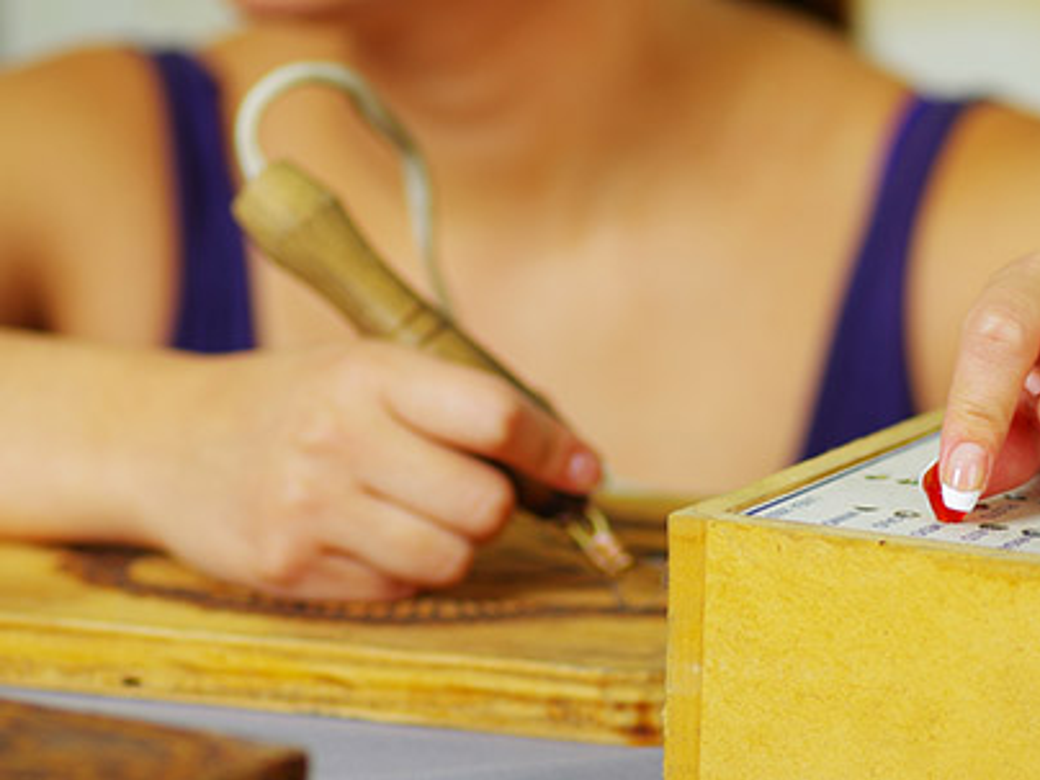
**When you look at this photo, can you tell me which of the two, the printed label on device or the wood burning pen, is positioned farther away from the camera that took it?**
the wood burning pen

**Which is closer to the camera if you compare the purple tank top and pixel column 536, row 495?**
pixel column 536, row 495

**Quick one: depth of the tank top strap at column 881, row 292?**
110 cm

**Estimate the distance from the camera to pixel column 1, row 405.**
86 cm

**Camera distance of pixel column 863, row 99?**
114 cm

**distance camera pixel column 446, row 588**
78 cm

**What is the true 3D distance from the printed label on device at column 1002, row 513 to the purple tank top at column 855, row 330?**
49 cm

**Between the tank top strap at column 881, row 292 and the wood burning pen at column 397, row 317, what's the distance?**
36 cm

